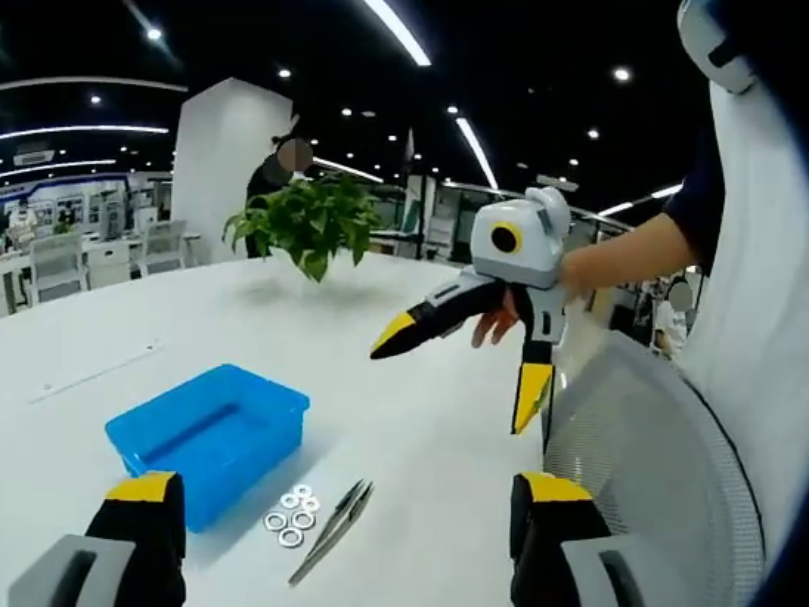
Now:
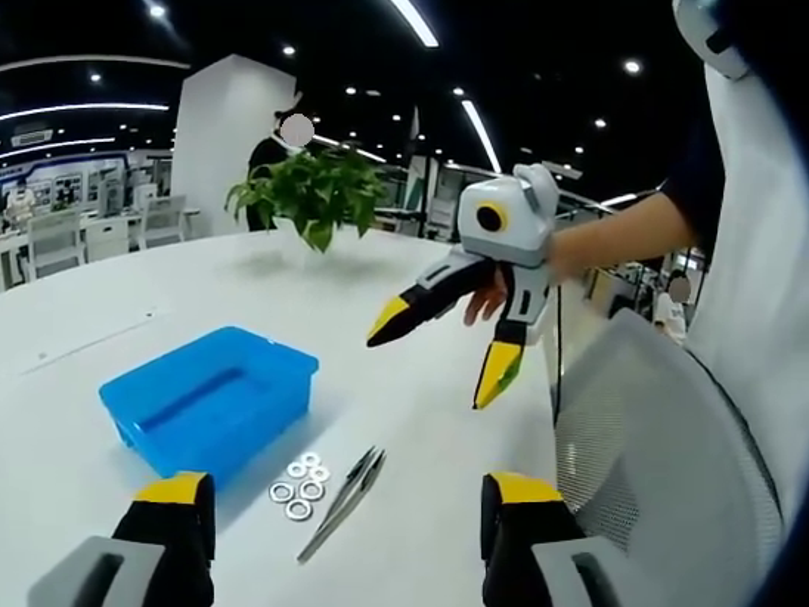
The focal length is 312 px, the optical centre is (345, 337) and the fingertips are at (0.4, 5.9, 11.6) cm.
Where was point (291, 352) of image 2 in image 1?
[284, 390]
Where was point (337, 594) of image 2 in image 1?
out of view
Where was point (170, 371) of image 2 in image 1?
[170, 407]
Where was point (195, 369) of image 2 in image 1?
[194, 406]
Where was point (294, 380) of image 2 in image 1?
[287, 417]
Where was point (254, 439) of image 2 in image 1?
[250, 472]
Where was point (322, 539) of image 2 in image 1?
[312, 565]
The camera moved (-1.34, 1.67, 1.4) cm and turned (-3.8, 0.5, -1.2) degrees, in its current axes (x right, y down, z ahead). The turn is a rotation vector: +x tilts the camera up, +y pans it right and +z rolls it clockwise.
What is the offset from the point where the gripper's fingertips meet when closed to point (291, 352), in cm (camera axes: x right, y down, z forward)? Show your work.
Match in image 1: (284, 390)
Lens distortion: too large to triangulate
Depth by eye ≈ 29.3 cm
Right of the camera = (x - centre x) × depth / focal length = (291 - 345) × 29.3 / 312 = -5.1 cm
Down from the camera = (y - centre y) × depth / focal length = (352 - 337) × 29.3 / 312 = 1.4 cm
From the fingertips = (right, down, depth) - fingertips = (-5.1, 1.4, 29.3) - (0.4, 5.9, 11.6) = (-5.5, -4.5, 17.7) cm
Between the fingers? no
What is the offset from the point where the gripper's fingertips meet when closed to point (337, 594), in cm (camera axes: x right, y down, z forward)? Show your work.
Match in image 1: out of view, so can't triangulate
Depth by eye ≈ 13.8 cm
Right of the camera ≈ -0.5 cm
Down from the camera ≈ 15.2 cm
From the fingertips = (right, down, depth) - fingertips = (-0.5, 15.2, 13.8) - (0.4, 5.9, 11.6) = (-0.9, 9.3, 2.2) cm
Between the fingers? no
